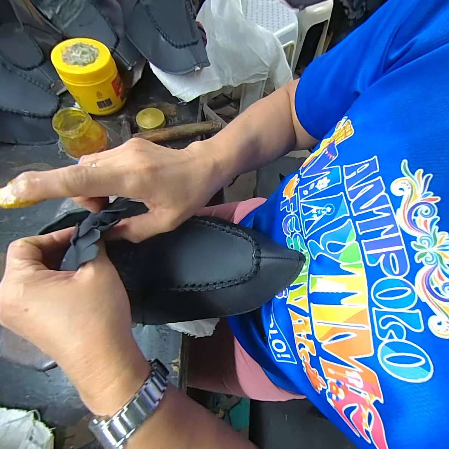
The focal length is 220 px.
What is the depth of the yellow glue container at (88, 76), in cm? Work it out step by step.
Opposite edges: (71, 38), (109, 114)
Actual size ≈ 16.0 cm
Size in the image = √((109 − 71)² + (114 − 38)²) = 85 px
Depth = focal length × actual size ÷ size in the image = 220 × 16.0 ÷ 85 = 41.4 cm
